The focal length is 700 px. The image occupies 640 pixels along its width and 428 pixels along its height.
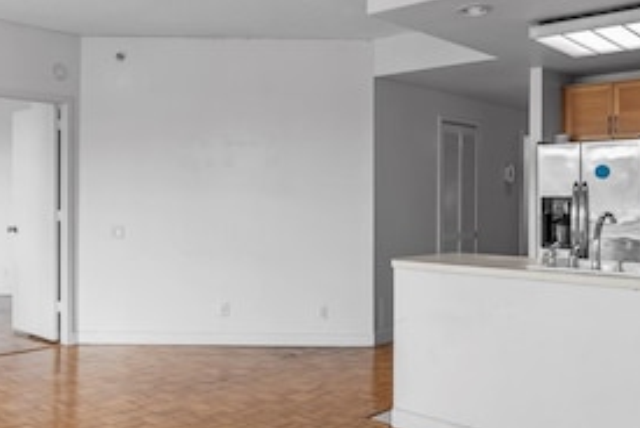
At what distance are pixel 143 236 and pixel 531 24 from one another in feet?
11.5

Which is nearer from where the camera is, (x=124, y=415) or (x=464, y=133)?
(x=124, y=415)

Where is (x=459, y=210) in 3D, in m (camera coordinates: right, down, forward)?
(1.40, -0.04, 7.09)

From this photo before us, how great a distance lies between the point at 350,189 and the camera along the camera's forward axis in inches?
231

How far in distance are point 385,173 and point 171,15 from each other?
7.23ft

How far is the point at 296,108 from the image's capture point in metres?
5.86

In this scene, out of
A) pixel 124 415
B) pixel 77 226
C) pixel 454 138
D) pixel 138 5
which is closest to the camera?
pixel 124 415

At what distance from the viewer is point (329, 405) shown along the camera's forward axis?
4.21 metres

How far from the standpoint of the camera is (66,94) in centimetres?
568

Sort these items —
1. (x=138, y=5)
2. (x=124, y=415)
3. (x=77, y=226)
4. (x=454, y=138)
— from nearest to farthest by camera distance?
(x=124, y=415) < (x=138, y=5) < (x=77, y=226) < (x=454, y=138)

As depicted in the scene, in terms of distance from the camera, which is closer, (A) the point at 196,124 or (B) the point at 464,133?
(A) the point at 196,124

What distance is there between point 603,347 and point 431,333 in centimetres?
90

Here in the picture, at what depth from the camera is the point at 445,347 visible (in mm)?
3613

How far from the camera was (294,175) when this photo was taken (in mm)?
5869

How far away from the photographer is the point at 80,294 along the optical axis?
5.79 metres

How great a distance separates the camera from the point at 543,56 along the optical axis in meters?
5.01

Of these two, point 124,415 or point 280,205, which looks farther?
point 280,205

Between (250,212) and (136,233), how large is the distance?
975 mm

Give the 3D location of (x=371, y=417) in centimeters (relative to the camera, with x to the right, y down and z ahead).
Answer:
(29, 115, 399)

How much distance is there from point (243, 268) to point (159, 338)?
0.91 meters

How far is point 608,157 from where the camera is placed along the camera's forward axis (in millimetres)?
5060

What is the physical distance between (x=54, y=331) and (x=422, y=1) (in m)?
4.11

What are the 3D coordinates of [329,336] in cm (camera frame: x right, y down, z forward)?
(7, 102, 586)
